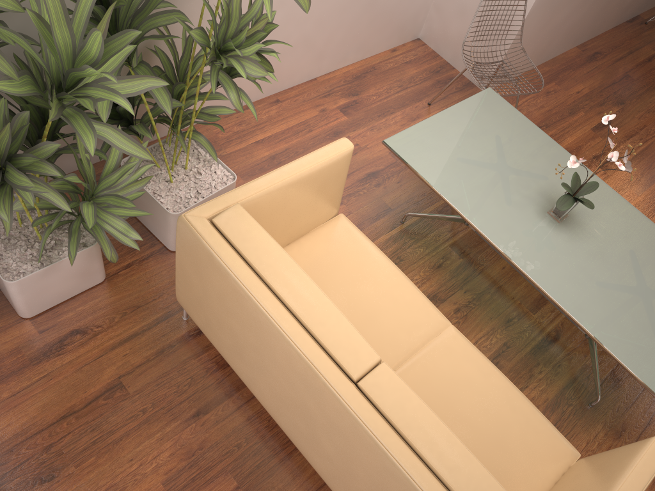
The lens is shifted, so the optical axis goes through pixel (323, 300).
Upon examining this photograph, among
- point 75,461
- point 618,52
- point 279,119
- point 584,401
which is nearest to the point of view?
point 75,461

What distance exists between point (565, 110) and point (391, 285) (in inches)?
110

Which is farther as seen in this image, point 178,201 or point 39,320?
point 178,201

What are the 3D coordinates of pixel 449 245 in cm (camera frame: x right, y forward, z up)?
(75, 337, 33)

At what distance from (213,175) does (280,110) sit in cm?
104

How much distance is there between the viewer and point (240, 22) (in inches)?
78.8

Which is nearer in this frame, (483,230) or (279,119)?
(483,230)

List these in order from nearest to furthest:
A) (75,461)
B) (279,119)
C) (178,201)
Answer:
(75,461) → (178,201) → (279,119)

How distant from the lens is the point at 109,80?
1715 mm

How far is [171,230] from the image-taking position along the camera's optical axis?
2.77 m

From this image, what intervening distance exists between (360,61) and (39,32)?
308 centimetres

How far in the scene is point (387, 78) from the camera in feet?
13.4

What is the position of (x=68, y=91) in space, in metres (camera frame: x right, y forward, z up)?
(-0.77, 1.71, 0.63)

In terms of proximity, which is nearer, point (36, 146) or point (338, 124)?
point (36, 146)

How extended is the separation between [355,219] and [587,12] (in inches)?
114

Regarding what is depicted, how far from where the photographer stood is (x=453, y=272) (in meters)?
3.27

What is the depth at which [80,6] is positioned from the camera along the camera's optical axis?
1.61 meters

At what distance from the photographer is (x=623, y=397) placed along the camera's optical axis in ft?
10.1

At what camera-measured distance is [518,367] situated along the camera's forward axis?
119 inches

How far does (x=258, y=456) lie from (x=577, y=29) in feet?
14.2

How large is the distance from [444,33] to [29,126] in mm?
3227

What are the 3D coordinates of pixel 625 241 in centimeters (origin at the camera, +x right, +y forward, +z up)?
(154, 288, 30)

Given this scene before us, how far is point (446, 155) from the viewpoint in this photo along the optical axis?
2.93 meters
